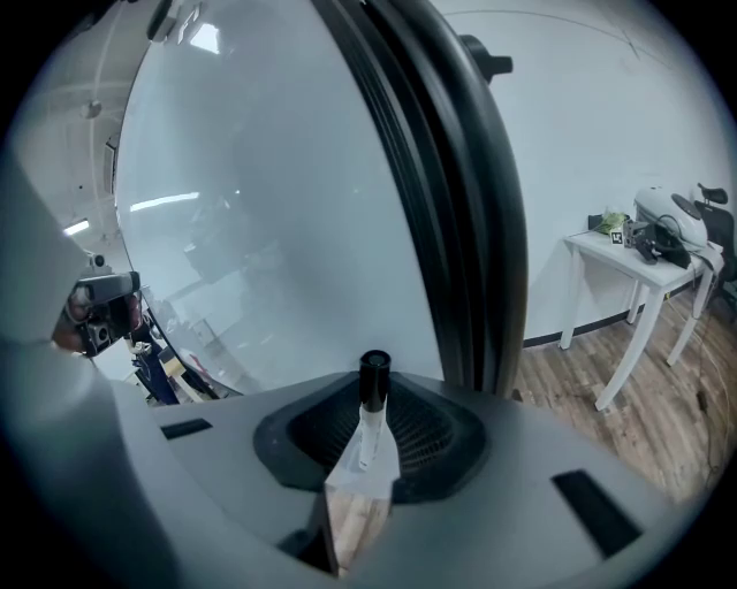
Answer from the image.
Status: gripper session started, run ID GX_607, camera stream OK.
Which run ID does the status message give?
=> GX_607
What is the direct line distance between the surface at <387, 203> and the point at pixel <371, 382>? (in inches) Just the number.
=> 3.9
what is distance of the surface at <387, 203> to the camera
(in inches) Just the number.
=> 2.8
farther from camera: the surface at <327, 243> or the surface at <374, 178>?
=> surface at <327, 243>
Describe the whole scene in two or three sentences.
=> A fisheye view looks past a grey gripper, with a black-topped, pen-like object standing upright near its middle. A large, glossy white panel with a thick black edge fills much of the view. To the right, a white table holding several items stands on a wood-look floor beside a pale wall.
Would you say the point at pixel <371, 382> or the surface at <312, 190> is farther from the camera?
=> point at pixel <371, 382>
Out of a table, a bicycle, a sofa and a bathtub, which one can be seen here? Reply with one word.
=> Table
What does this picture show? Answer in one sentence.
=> It shows a wide-angle view from a gripper in an indoor room, facing a shiny white panel with a black edge, with a cluttered white table off to the right.
